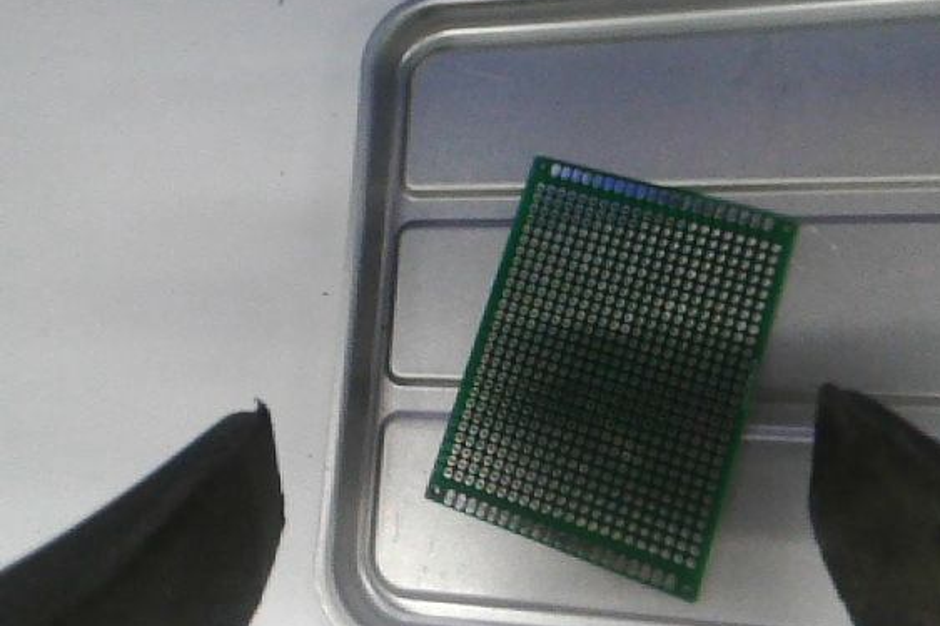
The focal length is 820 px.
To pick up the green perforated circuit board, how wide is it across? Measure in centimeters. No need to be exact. 6 cm
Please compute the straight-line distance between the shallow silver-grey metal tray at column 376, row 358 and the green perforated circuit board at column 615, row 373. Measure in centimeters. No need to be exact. 6 cm
